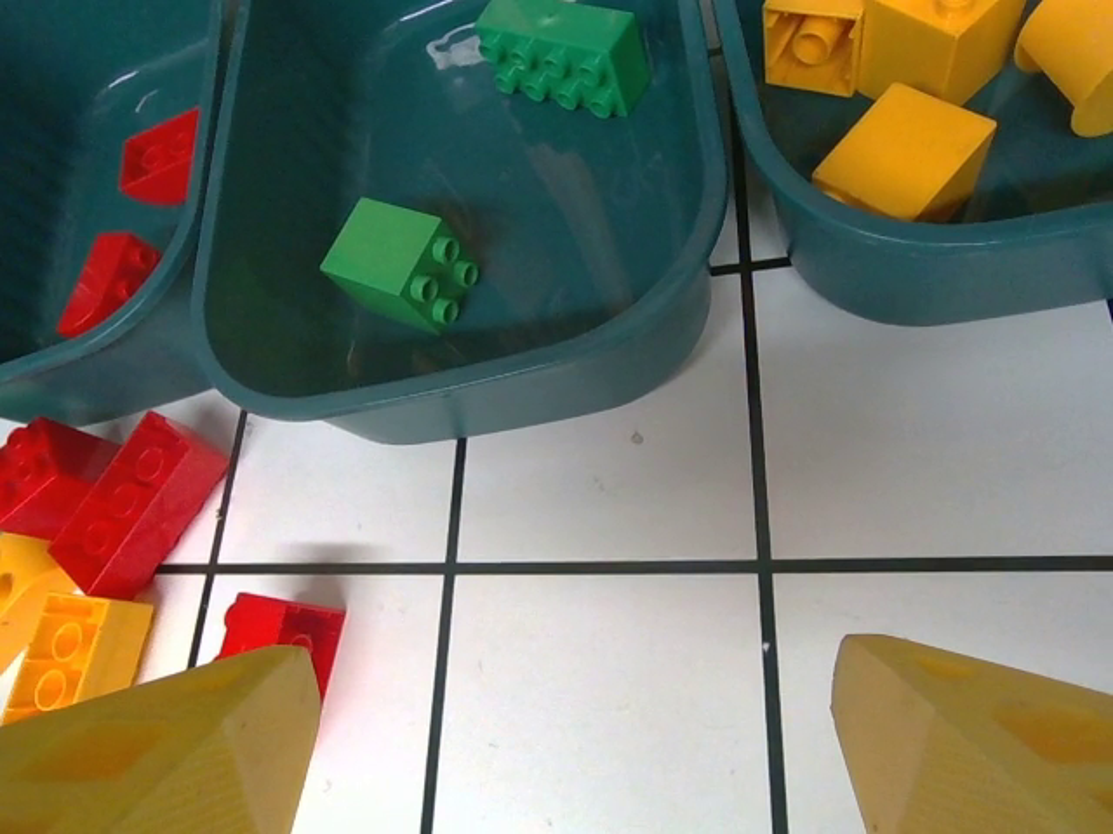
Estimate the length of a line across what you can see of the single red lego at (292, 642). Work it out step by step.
Actual size ≈ 3.7 cm
Edges: (225, 625), (336, 654)
Size in the image = √((336 − 225)² + (654 − 625)²) = 115 px
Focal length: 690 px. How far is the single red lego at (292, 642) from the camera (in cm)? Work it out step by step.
Depth = focal length × actual size ÷ size in the image = 690 × 3.7 ÷ 115 = 22.2 cm
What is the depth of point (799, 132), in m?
0.24
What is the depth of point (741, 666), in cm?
19.0
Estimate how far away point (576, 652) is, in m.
0.20
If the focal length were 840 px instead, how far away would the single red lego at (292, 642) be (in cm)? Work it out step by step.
Depth = focal length × actual size ÷ size in the image = 840 × 3.7 ÷ 115 = 27.0 cm
